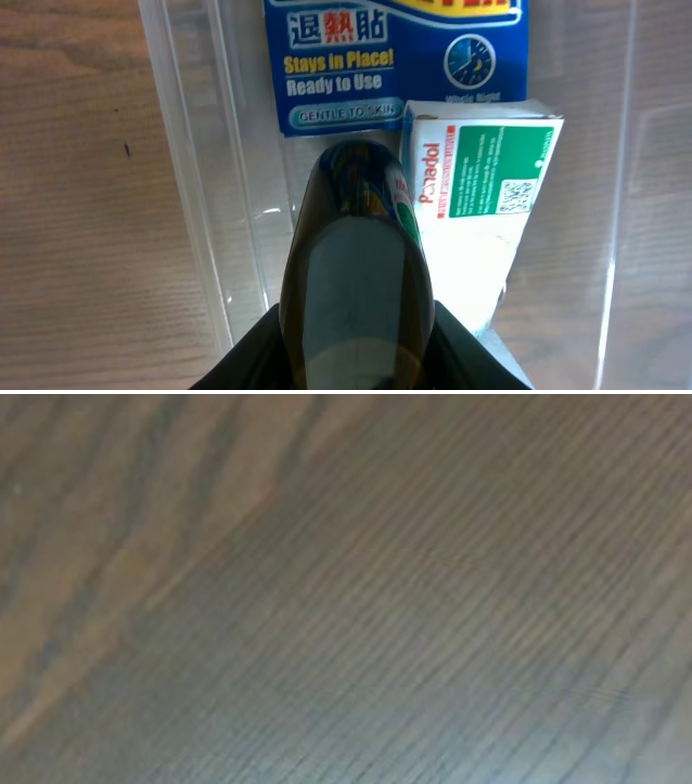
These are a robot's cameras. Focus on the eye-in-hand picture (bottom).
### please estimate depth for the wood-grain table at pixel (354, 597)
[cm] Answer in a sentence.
The depth is 25.3 centimetres.

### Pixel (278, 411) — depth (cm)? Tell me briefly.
Looks like 24.8 centimetres.

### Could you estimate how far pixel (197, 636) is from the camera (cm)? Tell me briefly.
About 25.2 centimetres.

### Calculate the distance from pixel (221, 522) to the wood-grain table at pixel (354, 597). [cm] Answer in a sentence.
I'd say 5.4 centimetres.

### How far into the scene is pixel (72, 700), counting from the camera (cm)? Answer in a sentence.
Its depth is about 25.1 centimetres.

